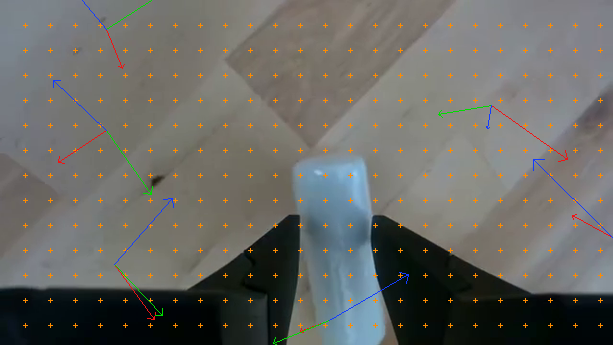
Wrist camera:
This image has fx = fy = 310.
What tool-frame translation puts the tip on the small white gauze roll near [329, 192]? Measured from the fingertips in the gripper frame, the small white gauze roll near [329, 192] lies 0.1 inches to the left, 0.4 inches up and 0.3 inches forward.
